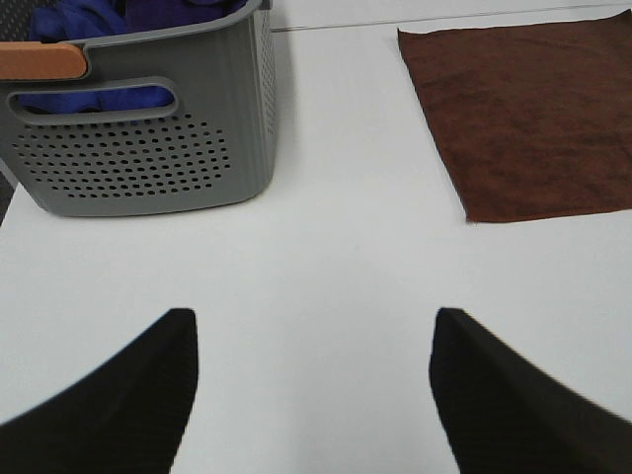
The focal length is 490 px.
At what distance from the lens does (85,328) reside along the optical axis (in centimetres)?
40.5

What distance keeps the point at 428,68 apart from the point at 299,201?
0.926 feet

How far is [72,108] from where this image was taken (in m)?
0.391

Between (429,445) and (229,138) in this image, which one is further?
(229,138)

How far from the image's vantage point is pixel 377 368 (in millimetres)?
374

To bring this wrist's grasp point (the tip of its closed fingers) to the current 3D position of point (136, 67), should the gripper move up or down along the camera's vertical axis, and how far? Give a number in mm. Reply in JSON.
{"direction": "up", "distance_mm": 136}

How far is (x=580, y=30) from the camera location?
0.680 metres

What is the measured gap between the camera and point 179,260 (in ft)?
1.468

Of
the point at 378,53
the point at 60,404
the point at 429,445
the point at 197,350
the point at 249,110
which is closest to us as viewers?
the point at 60,404

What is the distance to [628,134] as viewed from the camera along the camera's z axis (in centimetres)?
53.2

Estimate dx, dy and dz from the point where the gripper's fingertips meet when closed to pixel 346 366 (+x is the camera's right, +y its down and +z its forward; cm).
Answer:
(2.5, 8.5, 25.5)

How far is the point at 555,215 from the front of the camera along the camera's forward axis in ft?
1.524

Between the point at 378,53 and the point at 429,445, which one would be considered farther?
the point at 378,53

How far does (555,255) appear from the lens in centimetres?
43.6

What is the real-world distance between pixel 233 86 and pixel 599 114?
424mm

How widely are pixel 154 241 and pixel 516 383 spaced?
0.421 metres

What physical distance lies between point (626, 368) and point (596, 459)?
375 mm

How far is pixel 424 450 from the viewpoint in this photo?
0.336 metres

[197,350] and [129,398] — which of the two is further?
[197,350]

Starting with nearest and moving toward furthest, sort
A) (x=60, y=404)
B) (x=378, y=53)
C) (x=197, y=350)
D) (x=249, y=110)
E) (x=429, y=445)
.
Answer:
(x=60, y=404), (x=197, y=350), (x=429, y=445), (x=249, y=110), (x=378, y=53)

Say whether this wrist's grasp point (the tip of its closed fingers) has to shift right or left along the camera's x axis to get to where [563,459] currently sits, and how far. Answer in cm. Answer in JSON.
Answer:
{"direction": "right", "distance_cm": 3.2}

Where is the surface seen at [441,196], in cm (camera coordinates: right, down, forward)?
(12.8, -1.9, 48.8)

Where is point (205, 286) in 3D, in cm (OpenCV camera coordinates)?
(-9.5, 6.3, 42.7)

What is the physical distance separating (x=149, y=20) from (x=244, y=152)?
20.7 cm

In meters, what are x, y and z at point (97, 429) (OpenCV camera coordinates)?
(-0.030, 0.030, 0.069)

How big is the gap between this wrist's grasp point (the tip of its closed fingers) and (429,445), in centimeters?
26.4

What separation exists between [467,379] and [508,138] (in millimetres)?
487
